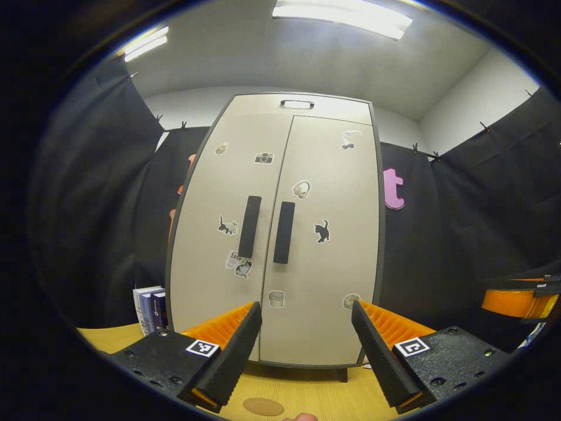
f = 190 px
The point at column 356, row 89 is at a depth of one hundred fifty-one centimetres.
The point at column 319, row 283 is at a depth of thirty-seven centimetres.
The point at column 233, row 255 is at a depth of forty-one centimetres.
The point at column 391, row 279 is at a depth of seventy-four centimetres.
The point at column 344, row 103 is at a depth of fifty-three centimetres.
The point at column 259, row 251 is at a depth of forty-one centimetres.
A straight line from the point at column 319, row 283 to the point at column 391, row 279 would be sixty-two centimetres long.
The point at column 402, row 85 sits one hundred twenty centimetres from the camera.
